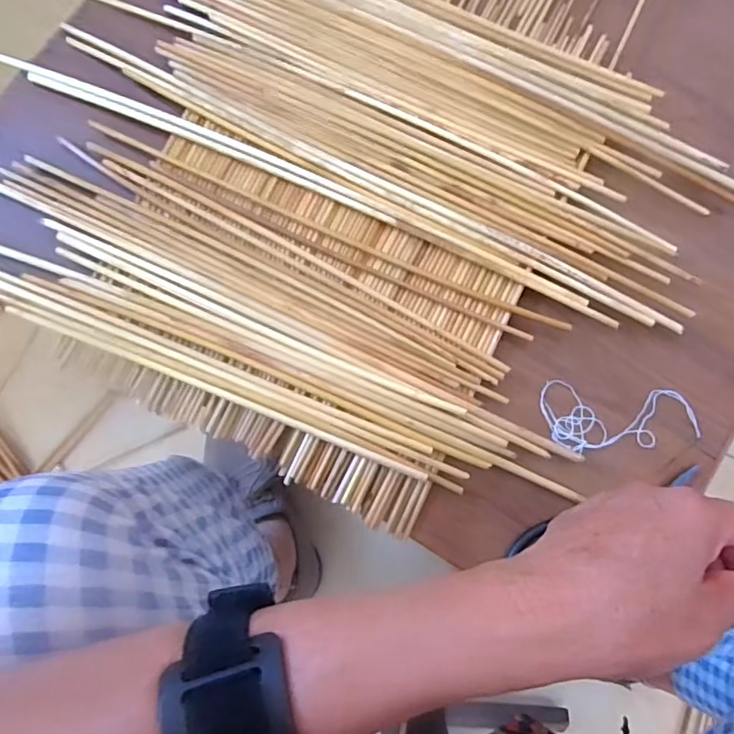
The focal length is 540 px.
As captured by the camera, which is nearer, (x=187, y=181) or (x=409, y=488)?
(x=409, y=488)

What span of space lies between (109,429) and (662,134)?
2.248 ft

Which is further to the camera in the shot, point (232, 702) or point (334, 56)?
point (334, 56)

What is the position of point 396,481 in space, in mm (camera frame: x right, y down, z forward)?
(29, 91, 426)

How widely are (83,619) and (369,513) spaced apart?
0.229m

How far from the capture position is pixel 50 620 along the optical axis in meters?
0.221

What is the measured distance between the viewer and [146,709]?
0.557 feet

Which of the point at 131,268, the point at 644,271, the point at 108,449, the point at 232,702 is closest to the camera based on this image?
the point at 232,702

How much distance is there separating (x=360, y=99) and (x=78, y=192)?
0.787ft

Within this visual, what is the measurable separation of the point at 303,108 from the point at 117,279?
8.10 inches

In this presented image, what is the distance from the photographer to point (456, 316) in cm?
44.3

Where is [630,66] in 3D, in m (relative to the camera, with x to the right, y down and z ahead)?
(0.244, -0.273, 0.463)

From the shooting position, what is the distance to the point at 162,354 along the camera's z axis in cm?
45.4

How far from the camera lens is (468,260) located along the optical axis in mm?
445

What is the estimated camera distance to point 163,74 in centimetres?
49.7

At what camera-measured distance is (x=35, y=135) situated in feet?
1.636

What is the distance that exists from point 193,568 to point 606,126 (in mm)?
456

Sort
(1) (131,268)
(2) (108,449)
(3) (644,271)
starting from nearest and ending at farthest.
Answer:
(3) (644,271) → (1) (131,268) → (2) (108,449)

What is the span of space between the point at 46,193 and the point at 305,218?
204 mm

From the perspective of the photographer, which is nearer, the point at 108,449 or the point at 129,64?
the point at 129,64

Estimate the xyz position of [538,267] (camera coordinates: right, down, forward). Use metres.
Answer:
(0.148, -0.083, 0.435)

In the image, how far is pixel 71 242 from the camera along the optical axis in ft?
1.566

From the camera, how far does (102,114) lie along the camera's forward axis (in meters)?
0.494
